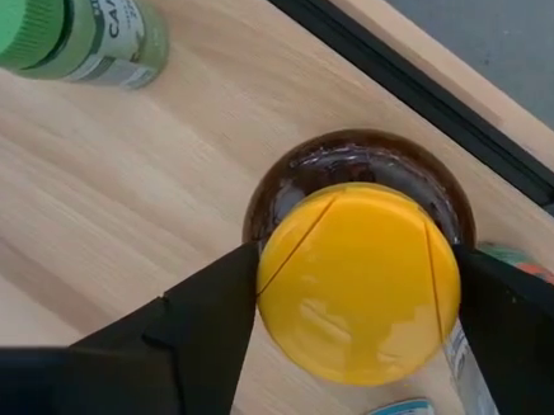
Measure the width of the yellow cap from the image. Roughly is fine. Write numbers in words.
Four centimetres
How far does the yellow cap lie from the point of view of this shot? Roughly is fine. Write numbers in words.
Nine centimetres
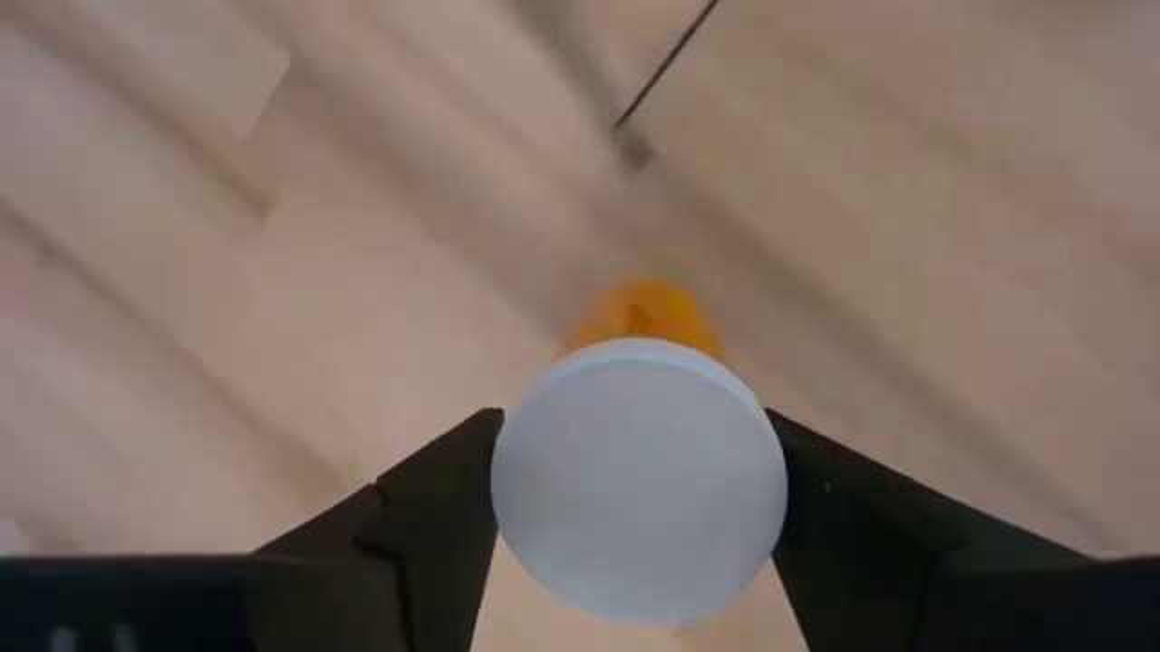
Measure the width of the white cap from the image. Roughly is fine. Write numbers in words.
Four centimetres
How far does the white cap lie from the point of view of this shot? Roughly is fine. Write numbers in words.
Nine centimetres
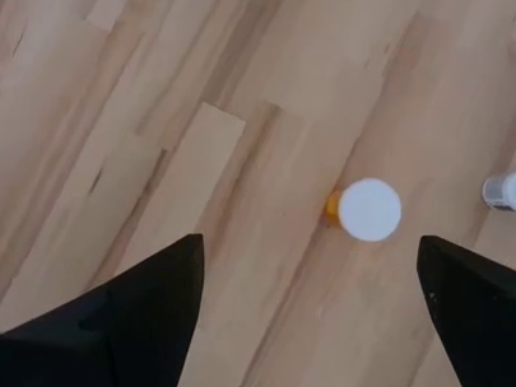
How far does the white cap near [370, 209] lie from the point of view of this shot? Roughly is fine. Write numbers in words.
Twenty-nine centimetres
